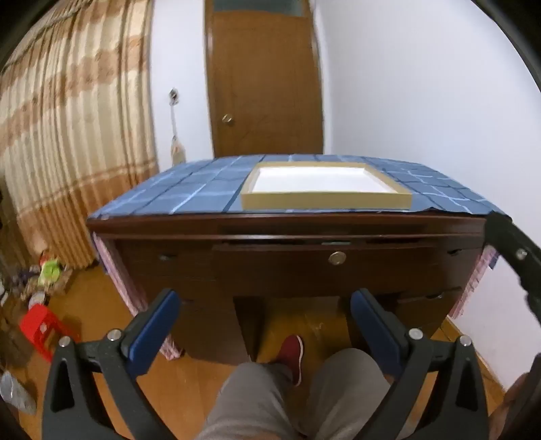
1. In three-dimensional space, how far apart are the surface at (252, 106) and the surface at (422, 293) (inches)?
Estimated: 59.8 in.
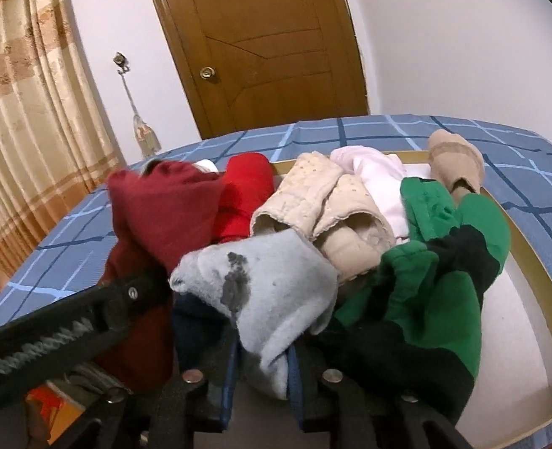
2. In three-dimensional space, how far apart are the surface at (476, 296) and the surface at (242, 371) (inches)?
Estimated: 3.9 in.
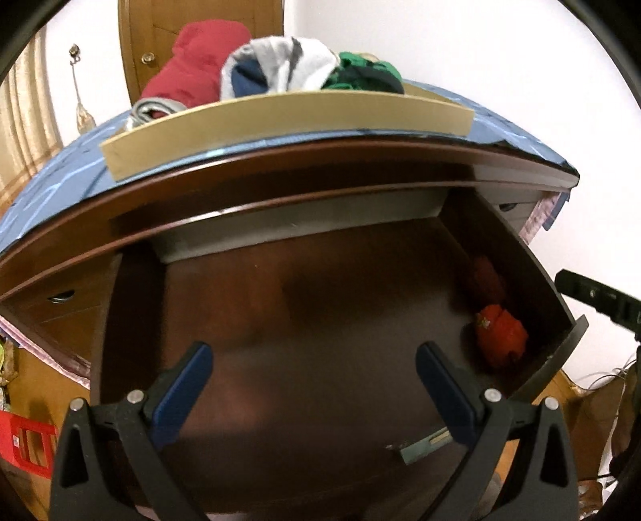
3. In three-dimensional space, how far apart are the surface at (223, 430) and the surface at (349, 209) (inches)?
Estimated: 10.5 in.
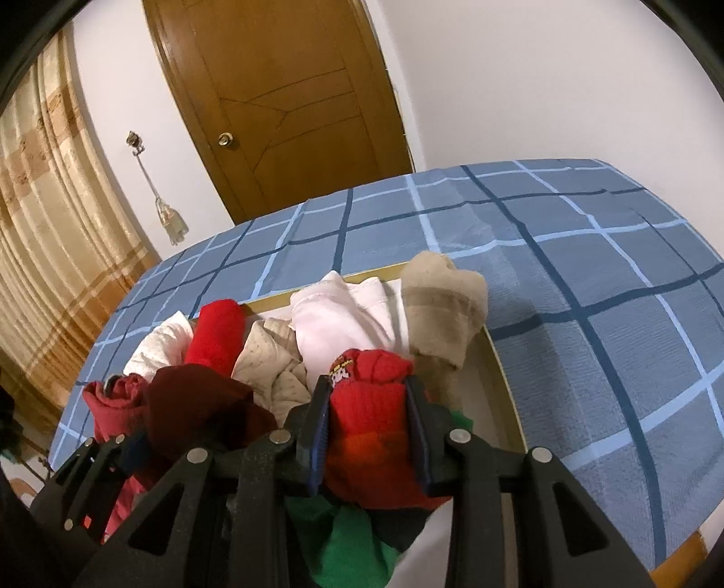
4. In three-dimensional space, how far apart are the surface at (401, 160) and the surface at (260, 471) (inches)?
Estimated: 55.8 in.
